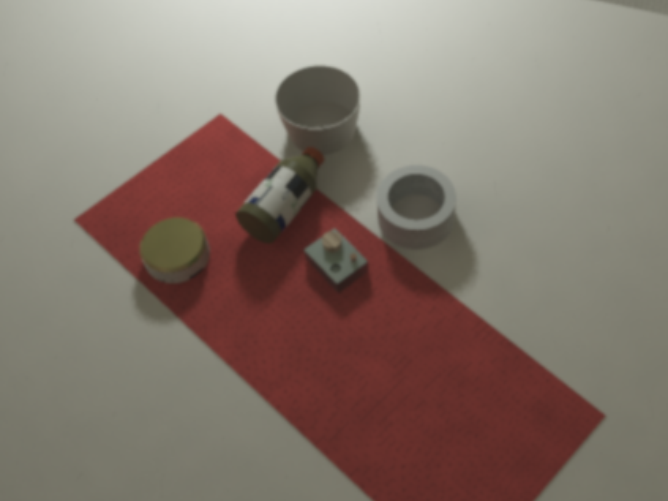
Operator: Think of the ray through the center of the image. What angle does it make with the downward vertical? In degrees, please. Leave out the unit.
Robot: 33
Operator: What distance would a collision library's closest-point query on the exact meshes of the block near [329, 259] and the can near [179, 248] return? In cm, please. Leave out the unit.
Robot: 12.6
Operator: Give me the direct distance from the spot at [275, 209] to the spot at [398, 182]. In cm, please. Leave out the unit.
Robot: 16.9
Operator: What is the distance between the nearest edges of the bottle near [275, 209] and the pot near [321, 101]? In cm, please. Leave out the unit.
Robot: 1.2
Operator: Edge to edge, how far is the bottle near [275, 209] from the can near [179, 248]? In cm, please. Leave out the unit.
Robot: 4.5
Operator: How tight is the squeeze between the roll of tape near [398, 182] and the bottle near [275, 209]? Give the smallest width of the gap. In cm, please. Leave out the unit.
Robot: 8.6
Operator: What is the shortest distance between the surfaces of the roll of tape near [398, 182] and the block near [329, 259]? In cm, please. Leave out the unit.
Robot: 5.1
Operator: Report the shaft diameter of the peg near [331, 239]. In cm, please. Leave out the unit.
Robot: 2.5
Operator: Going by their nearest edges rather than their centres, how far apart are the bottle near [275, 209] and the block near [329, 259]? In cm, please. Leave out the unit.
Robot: 4.1
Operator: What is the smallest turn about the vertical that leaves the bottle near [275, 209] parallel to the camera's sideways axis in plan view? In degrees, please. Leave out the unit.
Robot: 57
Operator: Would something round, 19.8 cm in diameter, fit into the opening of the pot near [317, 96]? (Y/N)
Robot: N
